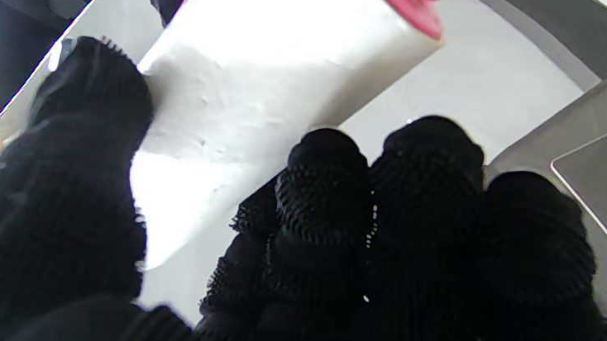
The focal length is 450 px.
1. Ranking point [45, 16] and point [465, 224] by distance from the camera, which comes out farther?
point [45, 16]
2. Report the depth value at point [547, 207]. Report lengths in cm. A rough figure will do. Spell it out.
nine centimetres
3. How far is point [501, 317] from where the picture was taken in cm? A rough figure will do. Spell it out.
nine centimetres
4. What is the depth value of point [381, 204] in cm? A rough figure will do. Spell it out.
nine centimetres
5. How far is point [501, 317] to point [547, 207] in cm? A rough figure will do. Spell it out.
two centimetres
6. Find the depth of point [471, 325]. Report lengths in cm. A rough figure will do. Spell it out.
nine centimetres
